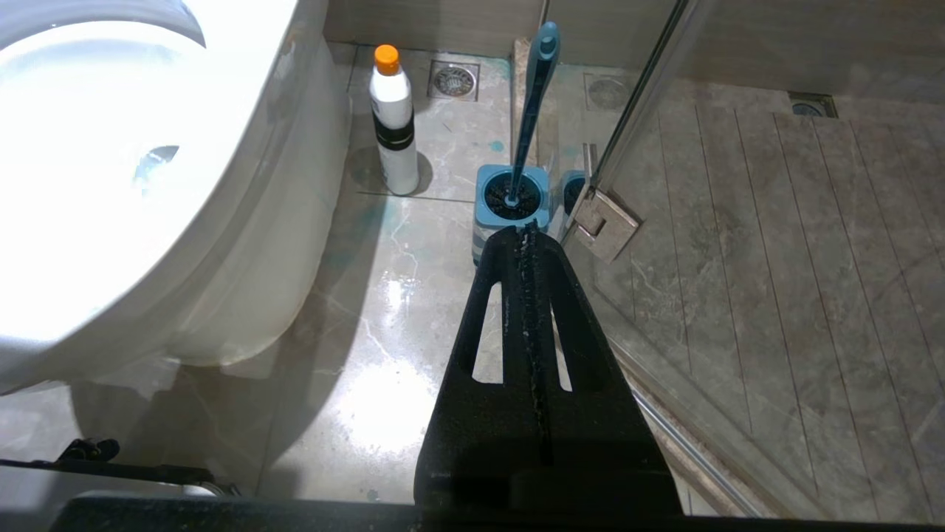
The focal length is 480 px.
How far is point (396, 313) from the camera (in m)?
0.757
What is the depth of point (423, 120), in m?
0.918
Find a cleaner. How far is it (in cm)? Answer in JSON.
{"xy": [393, 117], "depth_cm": 67.3}
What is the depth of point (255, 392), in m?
0.695
